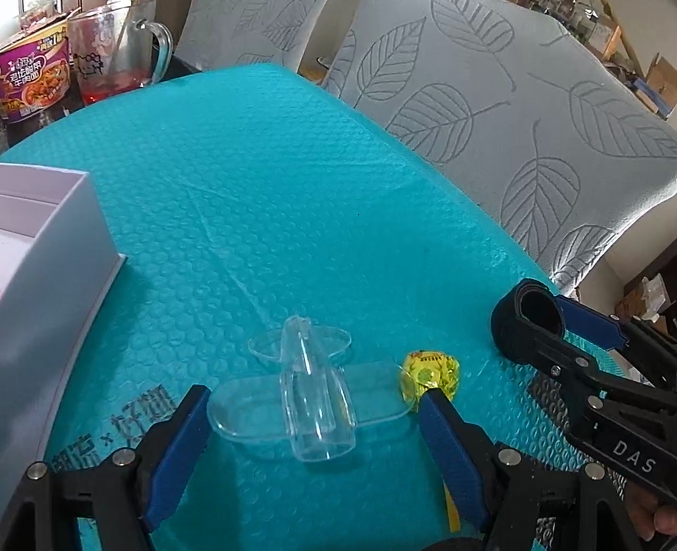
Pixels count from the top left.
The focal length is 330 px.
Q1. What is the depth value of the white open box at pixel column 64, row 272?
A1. 94 millimetres.

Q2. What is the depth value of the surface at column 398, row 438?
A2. 125 millimetres.

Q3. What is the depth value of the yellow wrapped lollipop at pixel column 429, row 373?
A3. 128 millimetres.

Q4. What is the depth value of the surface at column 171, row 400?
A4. 111 millimetres.

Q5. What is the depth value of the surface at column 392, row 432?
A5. 127 millimetres.

